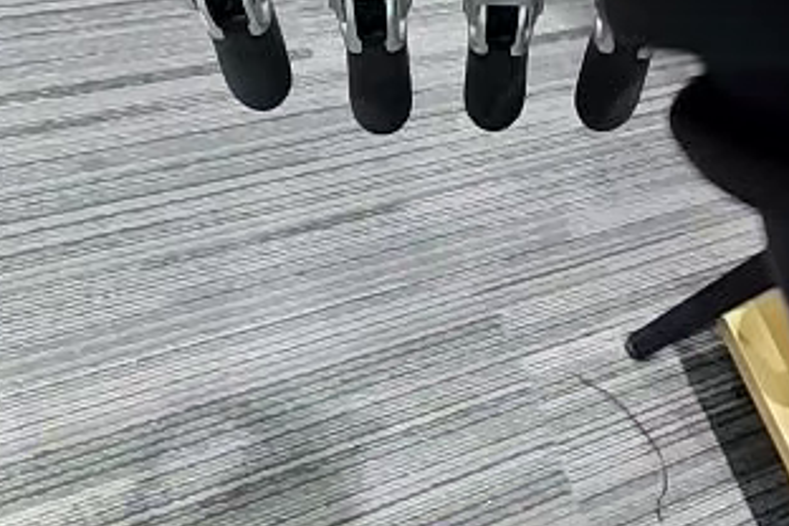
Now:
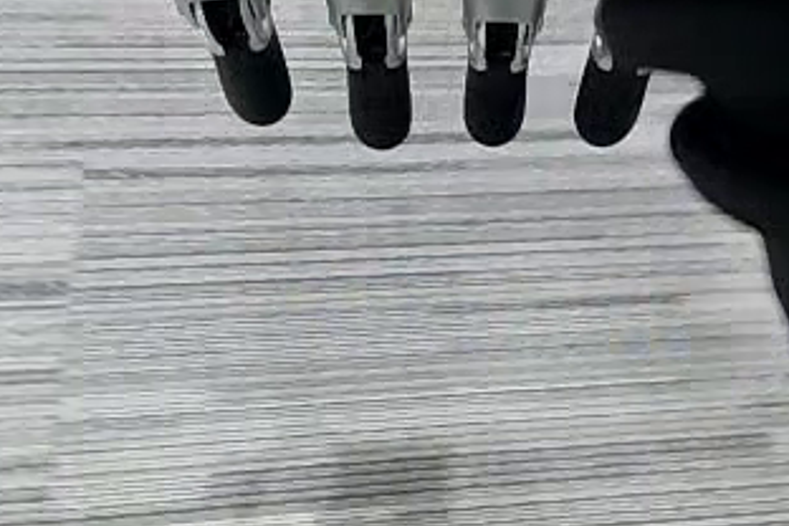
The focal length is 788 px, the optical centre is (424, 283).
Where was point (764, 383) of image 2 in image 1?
[489, 269]
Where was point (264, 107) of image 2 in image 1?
on the gripper
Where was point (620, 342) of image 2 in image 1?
[345, 259]
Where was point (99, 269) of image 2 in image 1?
out of view
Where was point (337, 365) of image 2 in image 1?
[43, 344]
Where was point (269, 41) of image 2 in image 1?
on the gripper
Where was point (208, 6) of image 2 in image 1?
on the gripper
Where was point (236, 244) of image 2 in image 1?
out of view
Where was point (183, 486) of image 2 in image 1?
out of view
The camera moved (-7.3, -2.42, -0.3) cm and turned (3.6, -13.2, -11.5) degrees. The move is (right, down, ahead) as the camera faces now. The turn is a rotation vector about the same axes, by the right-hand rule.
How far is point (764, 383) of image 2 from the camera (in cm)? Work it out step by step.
In image 1: (489, 269)
Lens distortion: small
Corrected for the turn = (489, 269) rotated by (-3.6, 13.2, 11.5) degrees = (674, 352)
Parallax in x = 674 - 764 = -90 px
Pixels from centre = 674 - 424 = 250 px
Depth = (focal length · move right - pixels from centre · move ahead) / parallax = (788 · (-7.3) - 250 · (-0.3)) / (-90) = (-5752.4 - (-75)) / (-90) = -5677.4 / (-90) = 63.1 cm
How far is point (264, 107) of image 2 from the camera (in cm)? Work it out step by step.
In image 1: it moves with the camera, so can't triangulate
Estimated depth ≈ 17.3 cm
